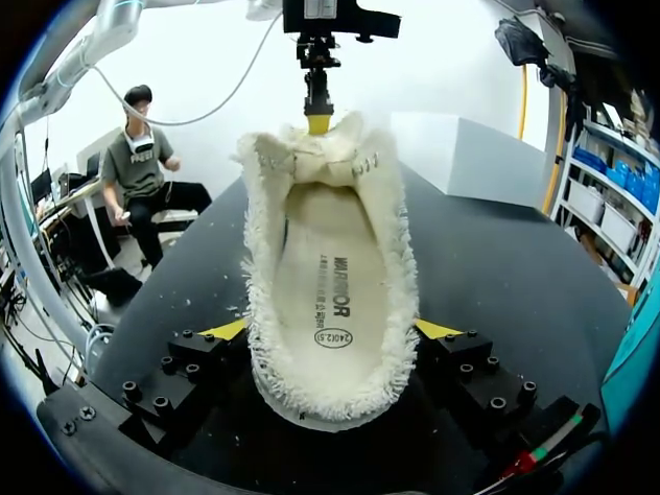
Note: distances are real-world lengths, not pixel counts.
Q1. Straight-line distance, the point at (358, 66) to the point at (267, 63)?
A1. 22.9 inches

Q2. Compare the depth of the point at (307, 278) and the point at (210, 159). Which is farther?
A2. The point at (210, 159)

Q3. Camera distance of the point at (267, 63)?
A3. 39.4 inches

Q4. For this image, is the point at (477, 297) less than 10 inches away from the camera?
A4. Yes

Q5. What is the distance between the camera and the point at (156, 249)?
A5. 37.0 inches

